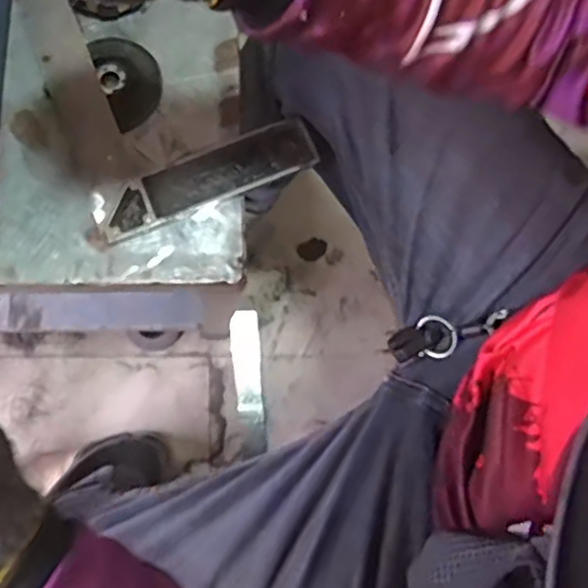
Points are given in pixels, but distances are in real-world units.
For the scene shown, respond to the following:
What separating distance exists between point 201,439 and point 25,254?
58.4 centimetres

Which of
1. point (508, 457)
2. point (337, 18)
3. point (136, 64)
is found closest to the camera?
point (337, 18)

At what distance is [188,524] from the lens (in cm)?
50.9

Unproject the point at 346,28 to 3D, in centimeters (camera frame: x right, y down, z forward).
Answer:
(2.7, -13.2, 30.3)

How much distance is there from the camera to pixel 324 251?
106.8 centimetres

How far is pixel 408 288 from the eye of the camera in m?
0.538

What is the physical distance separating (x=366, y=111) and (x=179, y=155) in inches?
6.28

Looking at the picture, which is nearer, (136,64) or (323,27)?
(323,27)

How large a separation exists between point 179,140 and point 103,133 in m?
0.064

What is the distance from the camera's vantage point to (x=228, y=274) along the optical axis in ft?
1.666

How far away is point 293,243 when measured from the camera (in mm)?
1061

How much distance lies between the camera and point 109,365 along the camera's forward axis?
3.287 ft

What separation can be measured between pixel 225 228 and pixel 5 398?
63.9cm

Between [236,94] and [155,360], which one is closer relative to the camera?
[236,94]

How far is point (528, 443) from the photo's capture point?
405 millimetres

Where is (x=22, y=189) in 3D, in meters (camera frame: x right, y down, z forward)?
(-0.223, -0.084, 0.491)

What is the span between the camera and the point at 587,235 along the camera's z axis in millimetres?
510

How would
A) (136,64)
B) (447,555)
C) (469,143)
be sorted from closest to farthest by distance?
1. (447,555)
2. (469,143)
3. (136,64)

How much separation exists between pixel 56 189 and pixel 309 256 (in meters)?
0.609

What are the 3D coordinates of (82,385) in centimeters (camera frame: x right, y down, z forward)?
(-33.2, 14.0, 99.5)

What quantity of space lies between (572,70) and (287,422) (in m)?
0.805

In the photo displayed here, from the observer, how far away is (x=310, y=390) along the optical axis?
103.8 cm

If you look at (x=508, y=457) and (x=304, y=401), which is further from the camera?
(x=304, y=401)
